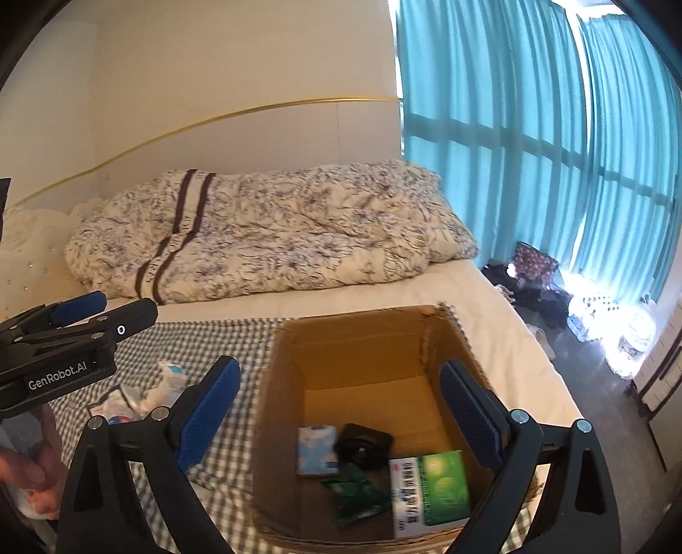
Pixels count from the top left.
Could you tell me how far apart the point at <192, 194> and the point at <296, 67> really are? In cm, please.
Somewhere around 83.4 centimeters.

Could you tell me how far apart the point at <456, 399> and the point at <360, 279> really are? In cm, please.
Somewhere around 58.2 centimeters.

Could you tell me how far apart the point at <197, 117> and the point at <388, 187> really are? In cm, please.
Somewhere around 116.4 centimeters.

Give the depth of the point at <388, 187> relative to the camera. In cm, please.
Approximately 82.3 centimeters.

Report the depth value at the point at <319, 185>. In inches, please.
That's 35.0 inches.

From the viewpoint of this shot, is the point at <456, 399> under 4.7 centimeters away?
no

